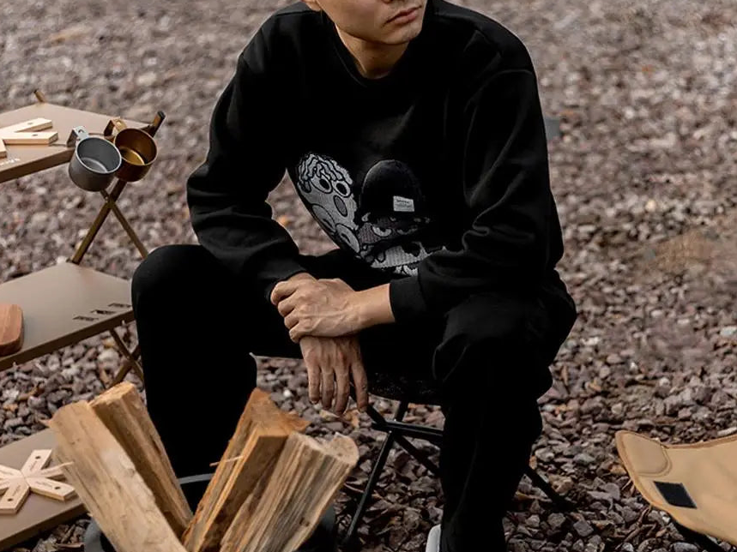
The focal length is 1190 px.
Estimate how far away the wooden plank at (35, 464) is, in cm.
333.4
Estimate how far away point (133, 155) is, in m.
2.992
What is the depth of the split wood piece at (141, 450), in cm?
219.9
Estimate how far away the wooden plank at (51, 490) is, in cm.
319.7
